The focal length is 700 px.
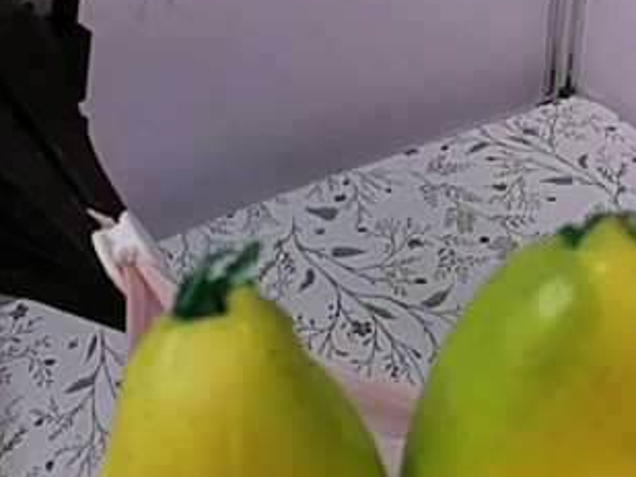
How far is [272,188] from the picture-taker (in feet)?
2.448

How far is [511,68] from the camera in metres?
0.798

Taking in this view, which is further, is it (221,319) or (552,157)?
(552,157)

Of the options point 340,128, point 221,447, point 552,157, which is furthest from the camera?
point 340,128

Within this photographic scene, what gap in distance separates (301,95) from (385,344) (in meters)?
0.290

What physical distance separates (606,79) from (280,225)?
417 millimetres

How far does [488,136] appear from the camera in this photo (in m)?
0.723

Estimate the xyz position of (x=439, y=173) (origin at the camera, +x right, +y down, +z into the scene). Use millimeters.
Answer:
(119, -64, 683)

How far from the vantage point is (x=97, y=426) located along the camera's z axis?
1.645 ft

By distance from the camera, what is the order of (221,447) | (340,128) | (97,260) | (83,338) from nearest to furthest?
(221,447) < (97,260) < (83,338) < (340,128)

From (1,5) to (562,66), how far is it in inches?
29.84

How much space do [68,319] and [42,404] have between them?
9.1 centimetres

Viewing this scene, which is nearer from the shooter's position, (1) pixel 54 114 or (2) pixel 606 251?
(2) pixel 606 251

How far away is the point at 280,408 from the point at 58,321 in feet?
1.938

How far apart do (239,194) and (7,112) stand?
1.908 ft

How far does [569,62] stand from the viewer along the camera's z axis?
0.796 m

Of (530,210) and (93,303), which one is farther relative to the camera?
(530,210)

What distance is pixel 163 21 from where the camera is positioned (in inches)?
23.35

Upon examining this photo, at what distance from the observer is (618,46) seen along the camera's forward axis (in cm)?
71.4

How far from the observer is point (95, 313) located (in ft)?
0.510

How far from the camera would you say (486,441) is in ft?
0.163

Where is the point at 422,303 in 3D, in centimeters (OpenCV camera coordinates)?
(8.4, 5.2, 55.5)

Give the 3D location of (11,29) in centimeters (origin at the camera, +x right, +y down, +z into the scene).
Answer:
(-7.7, -5.2, 15.9)
